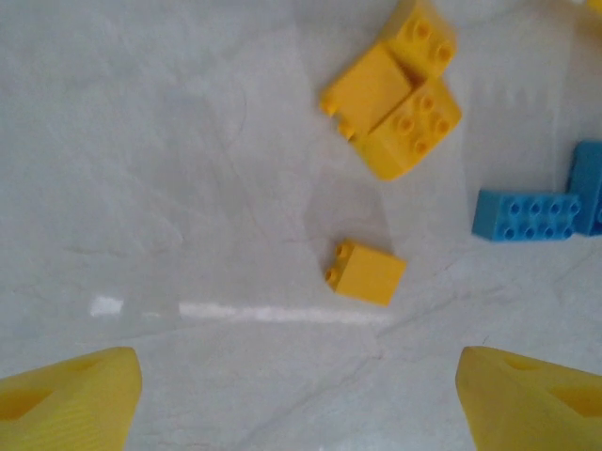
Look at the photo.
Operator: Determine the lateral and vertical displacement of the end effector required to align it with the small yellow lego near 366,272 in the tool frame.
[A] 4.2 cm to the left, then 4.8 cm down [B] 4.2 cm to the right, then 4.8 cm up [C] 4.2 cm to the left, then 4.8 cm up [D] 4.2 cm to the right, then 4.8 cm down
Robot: D
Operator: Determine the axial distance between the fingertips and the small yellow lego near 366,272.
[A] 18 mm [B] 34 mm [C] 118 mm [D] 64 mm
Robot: C
